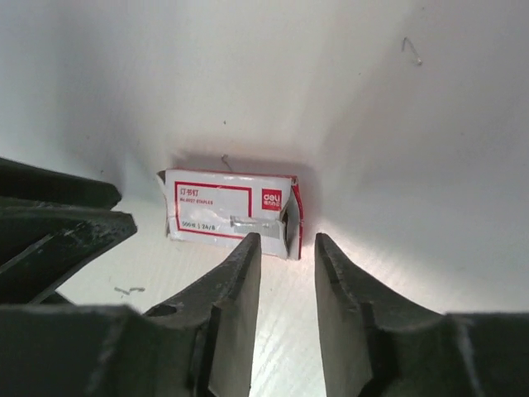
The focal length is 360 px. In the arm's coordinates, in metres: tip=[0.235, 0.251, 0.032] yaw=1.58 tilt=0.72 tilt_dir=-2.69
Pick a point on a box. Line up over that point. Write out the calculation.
Box: pixel (223, 204)
Going straight down, the gripper lands at: (305, 222)
Gap right in the image ≈ -0.040 m
Gap up in the image ≈ 0.007 m
Image right, in the arm's axes = (cos(yaw), sin(yaw)) = (cos(1.58), sin(1.58)) = (-0.009, 1.000)
Image up, in the arm's axes = (-sin(yaw), cos(yaw)) = (-1.000, -0.009)
Move = gap right × image right + gap up × image up = -0.040 × (-0.009, 1.000) + 0.007 × (-1.000, -0.009) = (-0.007, -0.040) m
Goal = tip + move = (0.235, 0.251) + (-0.007, -0.040) = (0.228, 0.211) m
Length of the move = √((-0.007)² + (-0.040)²) = 0.041 m
Lined up to begin with (within 0.02 m)? 0.041 ≥ 0.02, so no
